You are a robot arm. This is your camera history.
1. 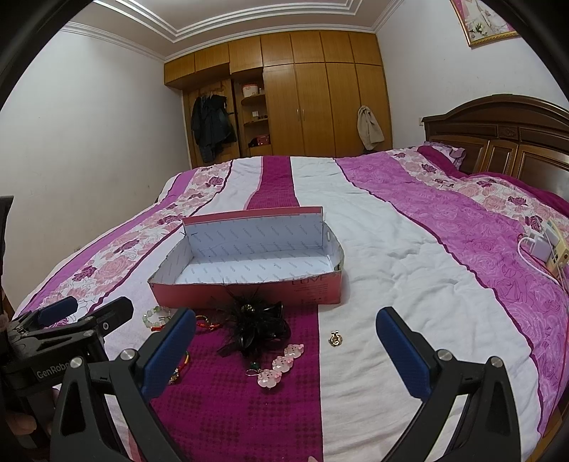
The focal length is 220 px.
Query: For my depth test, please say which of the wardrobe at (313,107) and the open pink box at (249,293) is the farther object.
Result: the wardrobe
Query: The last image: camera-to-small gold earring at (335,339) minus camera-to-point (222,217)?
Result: -17 centimetres
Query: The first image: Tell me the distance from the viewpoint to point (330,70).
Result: 204 centimetres
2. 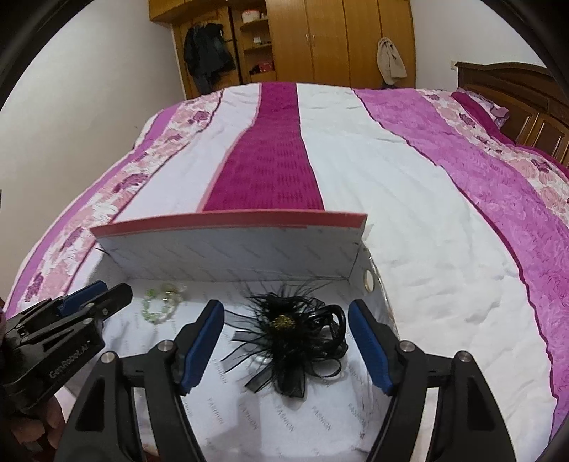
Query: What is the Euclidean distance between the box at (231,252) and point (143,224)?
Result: 8 centimetres
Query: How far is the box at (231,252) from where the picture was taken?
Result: 18 centimetres
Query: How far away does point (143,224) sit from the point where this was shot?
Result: 16 centimetres
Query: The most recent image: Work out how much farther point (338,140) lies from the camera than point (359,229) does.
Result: 33 centimetres
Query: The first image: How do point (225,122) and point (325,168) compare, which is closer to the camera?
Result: point (325,168)
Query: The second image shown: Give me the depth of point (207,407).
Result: 13 centimetres
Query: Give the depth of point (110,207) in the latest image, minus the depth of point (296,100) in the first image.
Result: -188 centimetres
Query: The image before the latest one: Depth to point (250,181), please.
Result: 118 centimetres
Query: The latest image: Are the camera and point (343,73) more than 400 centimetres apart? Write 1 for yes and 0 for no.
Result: 0
